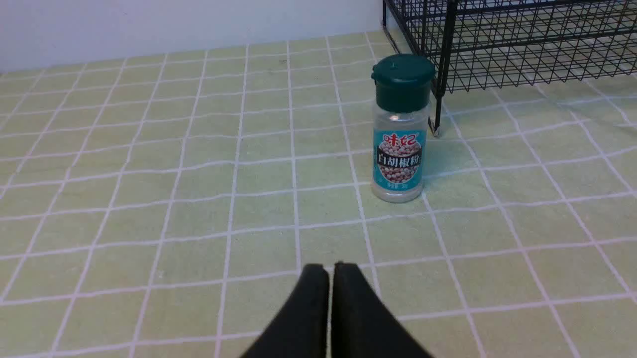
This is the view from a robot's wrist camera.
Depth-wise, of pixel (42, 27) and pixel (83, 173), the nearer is pixel (83, 173).
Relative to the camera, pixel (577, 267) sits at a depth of 11 inches.
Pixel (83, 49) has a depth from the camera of 21 inches.
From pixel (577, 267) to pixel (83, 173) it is 15 inches.
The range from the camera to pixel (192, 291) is 11 inches.
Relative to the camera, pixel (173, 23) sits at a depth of 21 inches.
